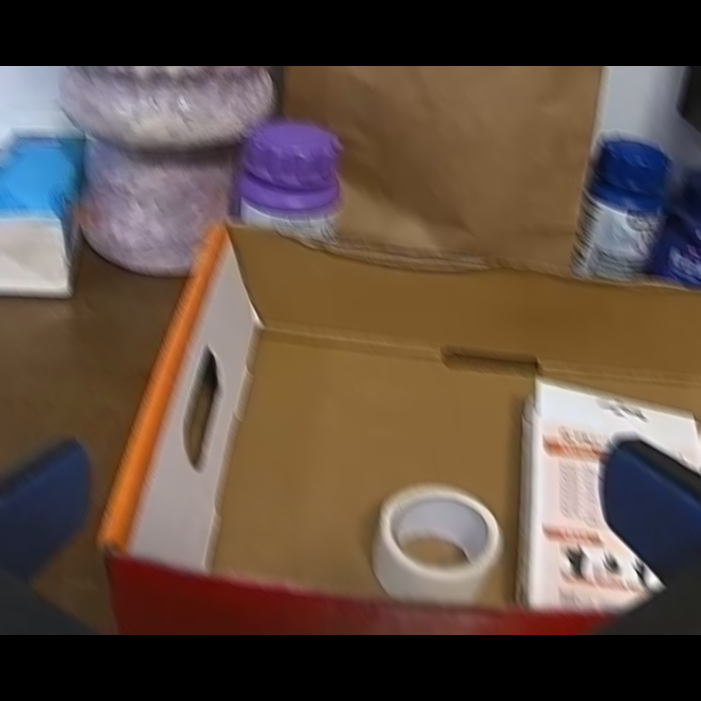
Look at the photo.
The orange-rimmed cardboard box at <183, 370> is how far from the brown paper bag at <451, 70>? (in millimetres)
approx. 248 millimeters
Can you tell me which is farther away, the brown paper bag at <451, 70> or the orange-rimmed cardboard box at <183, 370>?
the brown paper bag
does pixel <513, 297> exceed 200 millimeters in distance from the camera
yep
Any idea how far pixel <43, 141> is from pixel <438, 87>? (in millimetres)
approx. 267 millimeters
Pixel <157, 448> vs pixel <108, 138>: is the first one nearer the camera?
yep
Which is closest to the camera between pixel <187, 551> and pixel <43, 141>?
pixel <187, 551>
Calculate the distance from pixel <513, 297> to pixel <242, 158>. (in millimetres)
approx. 182 millimeters
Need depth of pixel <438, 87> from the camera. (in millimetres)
approx. 458 millimeters
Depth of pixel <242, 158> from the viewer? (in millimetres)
approx. 471 millimeters
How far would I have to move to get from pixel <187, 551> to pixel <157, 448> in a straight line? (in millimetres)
approx. 46 millimeters
